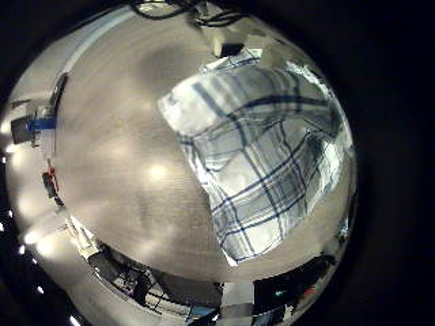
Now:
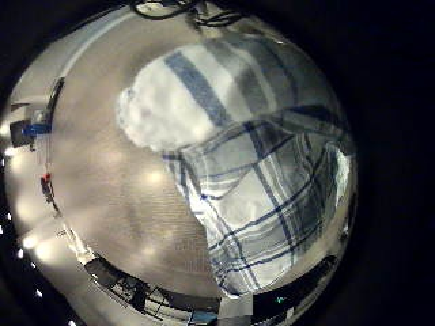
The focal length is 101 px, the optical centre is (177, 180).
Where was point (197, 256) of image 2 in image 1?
[202, 237]
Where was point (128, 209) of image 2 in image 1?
[144, 198]
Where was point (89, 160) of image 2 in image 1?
[105, 155]
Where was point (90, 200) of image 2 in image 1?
[104, 191]
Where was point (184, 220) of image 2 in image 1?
[192, 205]
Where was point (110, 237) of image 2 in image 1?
[122, 224]
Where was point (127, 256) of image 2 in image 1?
[137, 242]
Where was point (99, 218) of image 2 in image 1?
[113, 207]
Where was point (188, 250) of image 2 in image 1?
[194, 232]
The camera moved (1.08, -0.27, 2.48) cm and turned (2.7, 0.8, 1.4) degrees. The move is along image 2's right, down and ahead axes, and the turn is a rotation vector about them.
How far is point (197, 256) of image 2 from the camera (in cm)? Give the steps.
Same point in image 1: (202, 237)
Lens distortion: too large to triangulate
Depth: about 9.3 cm
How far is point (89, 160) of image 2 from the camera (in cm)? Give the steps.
Same point in image 1: (105, 155)
Lens distortion: too large to triangulate
Depth: about 12.4 cm
